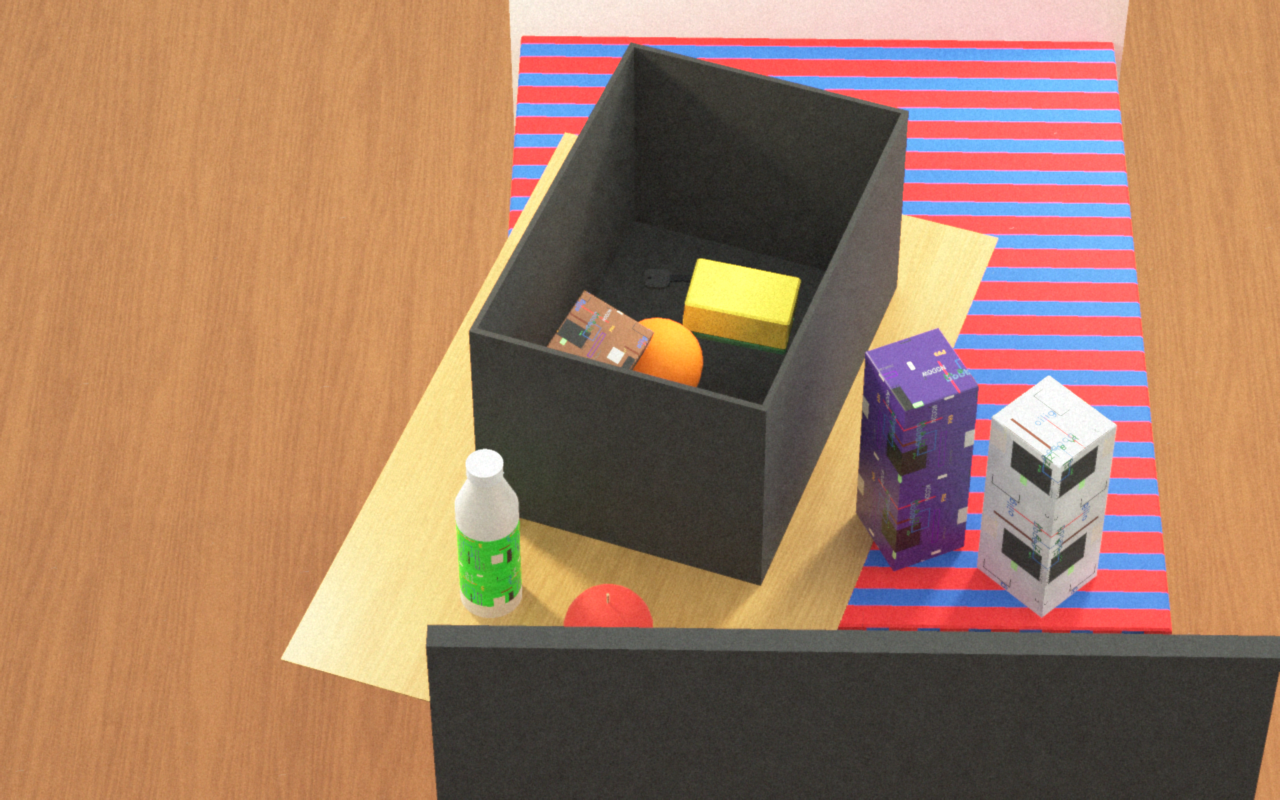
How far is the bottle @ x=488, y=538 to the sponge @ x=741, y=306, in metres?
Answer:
approximately 0.32 m
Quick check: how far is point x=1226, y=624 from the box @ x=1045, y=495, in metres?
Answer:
approximately 1.10 m
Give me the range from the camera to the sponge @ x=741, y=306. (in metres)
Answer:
approximately 3.18 m
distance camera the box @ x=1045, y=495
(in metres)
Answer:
approximately 3.00 m
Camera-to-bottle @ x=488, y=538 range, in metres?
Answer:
approximately 3.03 m
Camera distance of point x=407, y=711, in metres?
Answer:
approximately 3.97 m
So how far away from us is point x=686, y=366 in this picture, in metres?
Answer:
approximately 3.15 m
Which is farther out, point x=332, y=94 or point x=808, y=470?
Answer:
point x=332, y=94
